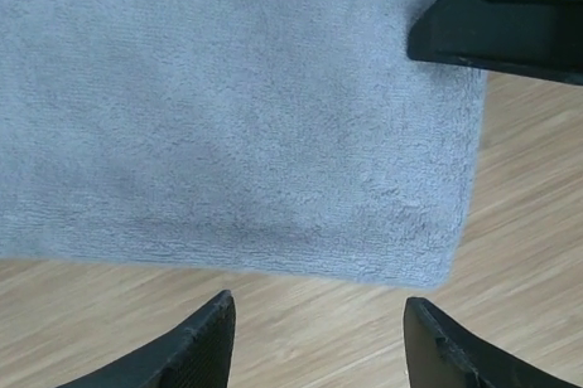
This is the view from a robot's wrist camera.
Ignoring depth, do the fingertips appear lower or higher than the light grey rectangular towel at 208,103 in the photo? In the photo, the fingertips appear lower than the light grey rectangular towel at 208,103.
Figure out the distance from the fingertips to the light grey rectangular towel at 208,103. Right now, the light grey rectangular towel at 208,103 is 4.2 inches from the gripper tips.
